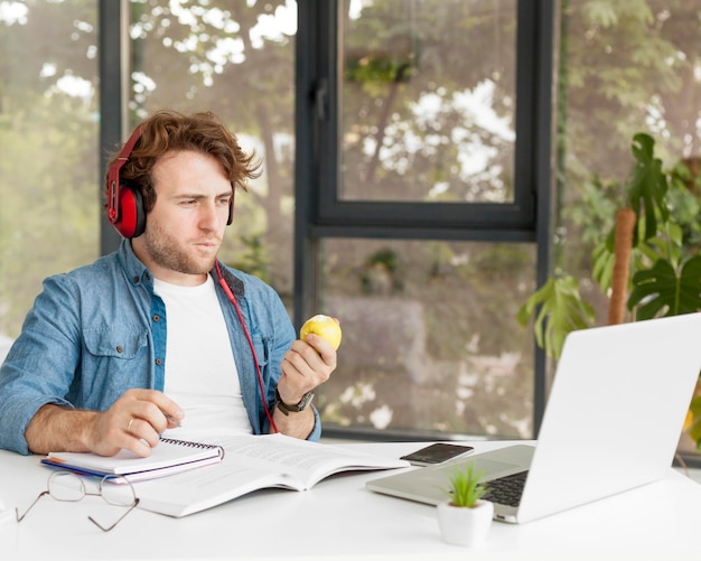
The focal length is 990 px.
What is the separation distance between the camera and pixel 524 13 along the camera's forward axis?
331 cm

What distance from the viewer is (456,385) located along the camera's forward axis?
3.49 meters

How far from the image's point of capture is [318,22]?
3553mm

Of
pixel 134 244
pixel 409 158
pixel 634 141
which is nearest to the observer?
pixel 134 244

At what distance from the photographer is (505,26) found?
3.35 m

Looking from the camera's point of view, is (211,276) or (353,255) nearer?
(211,276)

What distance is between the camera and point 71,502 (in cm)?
134

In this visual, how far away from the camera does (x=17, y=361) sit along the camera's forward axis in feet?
5.97

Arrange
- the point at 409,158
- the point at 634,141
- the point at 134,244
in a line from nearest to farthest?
the point at 134,244 < the point at 634,141 < the point at 409,158

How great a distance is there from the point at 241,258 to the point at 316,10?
36.9 inches

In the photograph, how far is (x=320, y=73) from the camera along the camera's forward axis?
3562 mm

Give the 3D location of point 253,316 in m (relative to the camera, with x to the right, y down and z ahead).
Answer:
(-0.21, 0.08, 2.15)

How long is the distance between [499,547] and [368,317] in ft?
7.84

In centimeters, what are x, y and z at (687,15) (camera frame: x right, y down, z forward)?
(106, -83, 311)

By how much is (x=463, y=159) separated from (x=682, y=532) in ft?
7.43

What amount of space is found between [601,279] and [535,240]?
1.06 ft

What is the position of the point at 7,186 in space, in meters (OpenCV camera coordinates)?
(-1.34, -0.37, 3.87)

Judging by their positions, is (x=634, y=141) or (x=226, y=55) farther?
(x=226, y=55)

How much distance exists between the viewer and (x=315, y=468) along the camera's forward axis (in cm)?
143

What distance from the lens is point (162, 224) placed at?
2.05 m

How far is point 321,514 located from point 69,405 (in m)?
0.62

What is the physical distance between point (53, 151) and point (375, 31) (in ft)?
4.43

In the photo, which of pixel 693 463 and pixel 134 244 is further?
pixel 693 463
